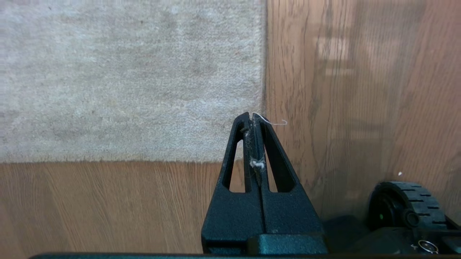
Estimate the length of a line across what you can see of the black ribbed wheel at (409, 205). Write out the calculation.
Real size ≈ 13.1 cm
Edges: (369, 206), (439, 205)
Size in the image = √((439 - 369)² + (206 - 205)²) = 70 px
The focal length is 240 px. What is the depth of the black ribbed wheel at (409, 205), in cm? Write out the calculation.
Depth = focal length · real size / size in the image = 240 · 13.1 / 70 = 44.9 cm
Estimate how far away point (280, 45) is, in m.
0.433
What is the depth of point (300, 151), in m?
0.503
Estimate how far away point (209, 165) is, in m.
0.517
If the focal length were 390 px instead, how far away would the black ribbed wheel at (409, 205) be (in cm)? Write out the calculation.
Depth = focal length · real size / size in the image = 390 · 13.1 / 70 = 73.0 cm
